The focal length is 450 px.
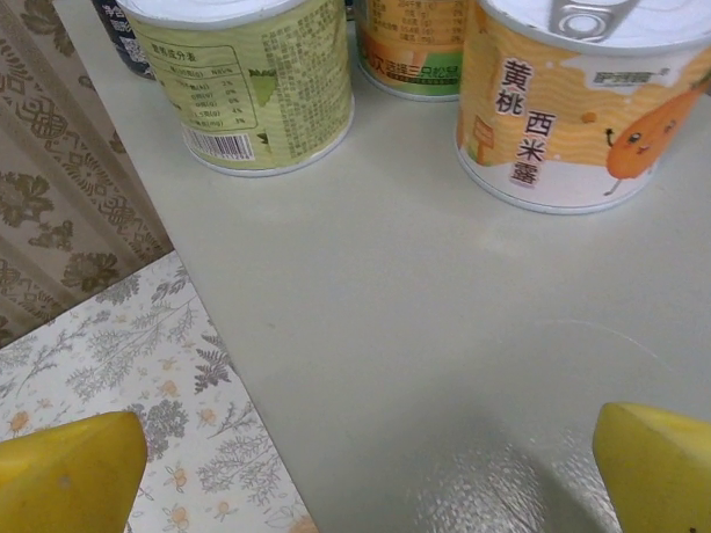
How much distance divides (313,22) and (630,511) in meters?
0.147

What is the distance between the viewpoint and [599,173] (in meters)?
0.140

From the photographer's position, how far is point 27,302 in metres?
0.550

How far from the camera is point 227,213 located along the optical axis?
0.548 feet

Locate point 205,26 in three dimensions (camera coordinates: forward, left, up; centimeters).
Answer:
(12.6, 4.2, 6.8)

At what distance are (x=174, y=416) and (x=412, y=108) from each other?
43.0cm

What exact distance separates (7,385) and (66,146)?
0.943 ft

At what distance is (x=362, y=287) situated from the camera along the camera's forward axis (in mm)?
145

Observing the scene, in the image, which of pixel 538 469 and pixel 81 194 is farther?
pixel 81 194

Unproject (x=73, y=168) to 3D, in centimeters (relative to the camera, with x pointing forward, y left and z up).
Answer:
(47.8, 30.0, 10.4)

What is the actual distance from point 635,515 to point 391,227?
0.104m

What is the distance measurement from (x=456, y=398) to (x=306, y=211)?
83 millimetres

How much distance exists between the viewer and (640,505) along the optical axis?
0.079m

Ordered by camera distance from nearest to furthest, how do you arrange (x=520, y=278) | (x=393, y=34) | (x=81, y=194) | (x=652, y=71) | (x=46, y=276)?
(x=652, y=71) < (x=520, y=278) < (x=393, y=34) < (x=81, y=194) < (x=46, y=276)

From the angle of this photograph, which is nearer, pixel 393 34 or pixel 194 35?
pixel 194 35

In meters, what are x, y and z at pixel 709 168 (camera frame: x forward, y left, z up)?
(0.159, -0.127, 0.035)

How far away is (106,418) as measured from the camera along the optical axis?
8.6cm

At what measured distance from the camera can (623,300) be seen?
134 mm

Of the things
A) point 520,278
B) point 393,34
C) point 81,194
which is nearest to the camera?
point 520,278

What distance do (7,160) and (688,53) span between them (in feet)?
1.749

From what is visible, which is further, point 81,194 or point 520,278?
point 81,194

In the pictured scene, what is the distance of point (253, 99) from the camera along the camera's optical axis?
15.1cm

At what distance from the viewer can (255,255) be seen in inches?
6.11
